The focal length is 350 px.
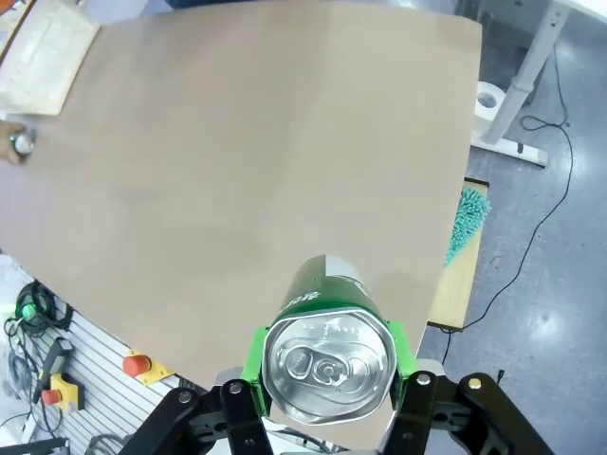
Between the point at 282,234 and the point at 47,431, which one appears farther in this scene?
the point at 47,431

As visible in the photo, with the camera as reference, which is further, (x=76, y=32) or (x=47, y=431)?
(x=47, y=431)

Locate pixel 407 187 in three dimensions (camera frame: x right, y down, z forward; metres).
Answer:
(0.127, -0.057, 0.372)

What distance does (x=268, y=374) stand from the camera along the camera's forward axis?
111 millimetres

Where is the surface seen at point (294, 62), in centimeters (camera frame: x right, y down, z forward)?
(0.0, -24.5, 43.9)

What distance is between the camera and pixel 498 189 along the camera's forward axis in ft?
3.561

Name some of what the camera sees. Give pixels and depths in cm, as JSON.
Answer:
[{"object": "basket", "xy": [43, 52], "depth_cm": 52.6}]

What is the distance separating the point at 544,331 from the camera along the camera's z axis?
979mm

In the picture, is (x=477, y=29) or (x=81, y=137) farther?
(x=81, y=137)

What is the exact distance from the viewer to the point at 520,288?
103.0 centimetres

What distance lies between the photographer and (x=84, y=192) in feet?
1.826

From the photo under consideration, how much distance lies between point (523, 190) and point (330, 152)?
102.2 centimetres

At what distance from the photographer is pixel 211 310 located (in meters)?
0.434

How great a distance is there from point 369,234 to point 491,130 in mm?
913

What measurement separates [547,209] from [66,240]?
56.55 inches

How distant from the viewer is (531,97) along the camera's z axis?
1.051 m

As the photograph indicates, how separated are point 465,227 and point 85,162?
863mm

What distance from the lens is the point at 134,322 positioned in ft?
1.571
